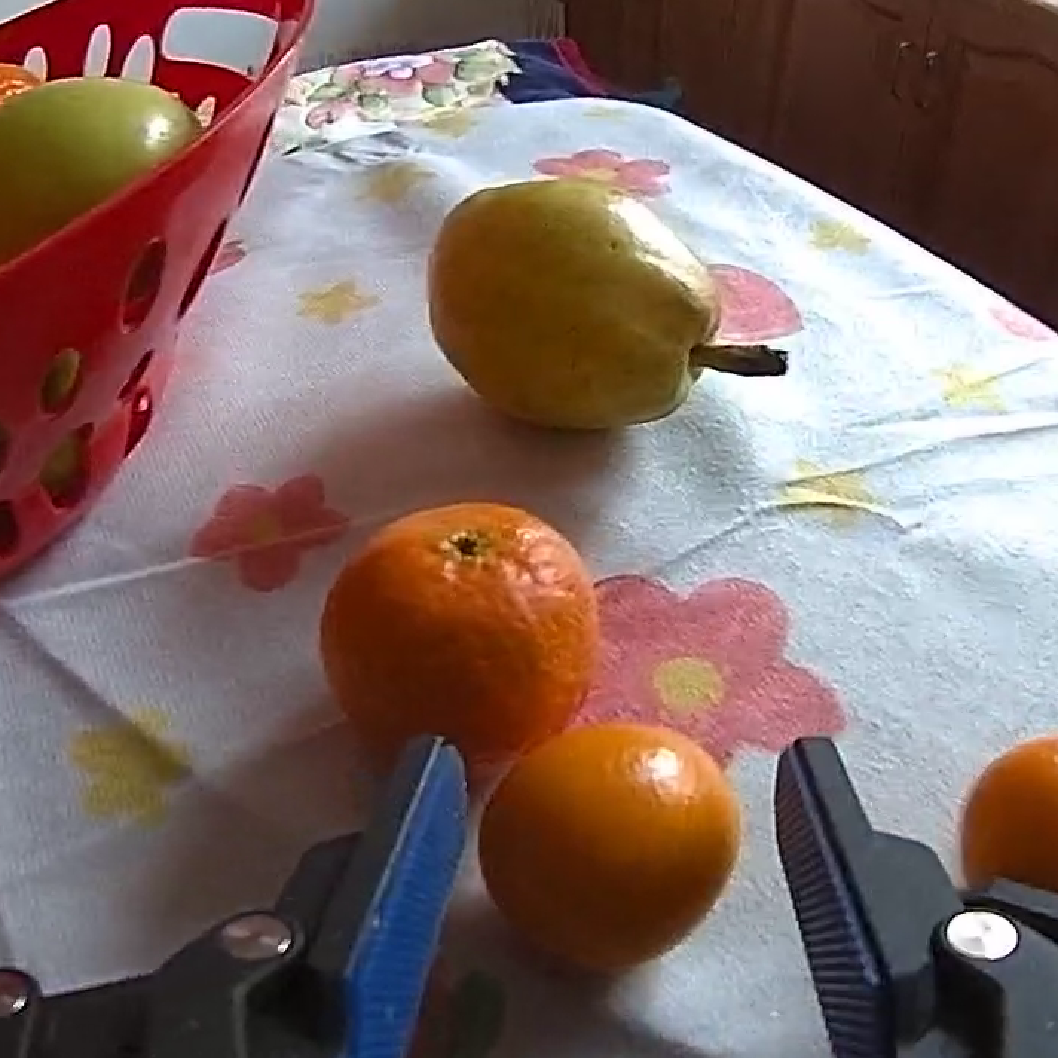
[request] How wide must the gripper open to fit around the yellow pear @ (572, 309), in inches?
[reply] 2.6 in
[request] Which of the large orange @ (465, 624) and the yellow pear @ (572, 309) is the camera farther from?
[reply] The yellow pear
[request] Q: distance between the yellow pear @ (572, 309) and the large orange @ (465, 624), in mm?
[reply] 82 mm
